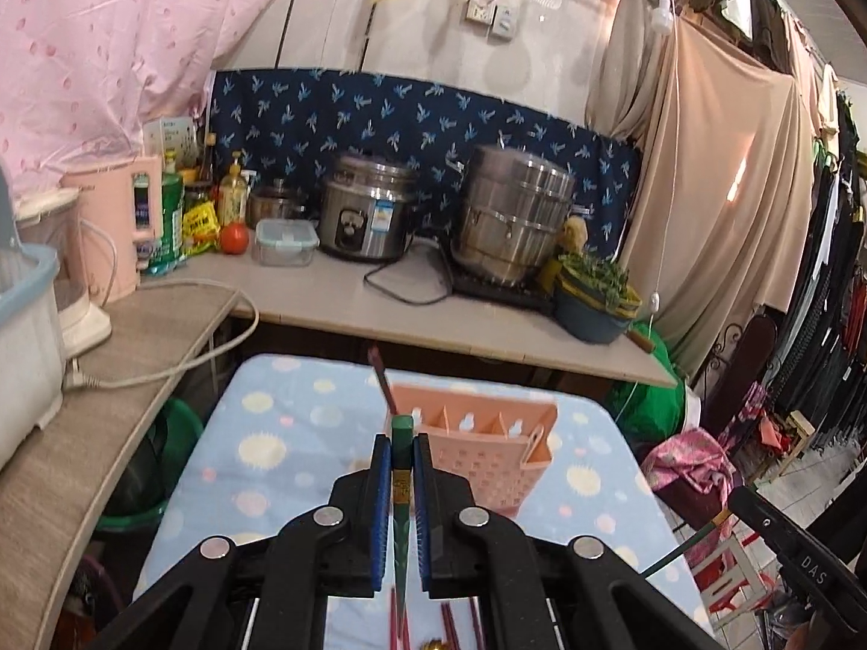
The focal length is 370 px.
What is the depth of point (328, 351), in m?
0.731
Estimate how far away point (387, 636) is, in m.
0.272
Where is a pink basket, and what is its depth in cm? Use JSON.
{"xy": [492, 442], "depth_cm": 32.7}
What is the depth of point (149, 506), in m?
0.516
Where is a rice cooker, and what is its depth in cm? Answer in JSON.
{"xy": [368, 194], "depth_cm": 83.0}
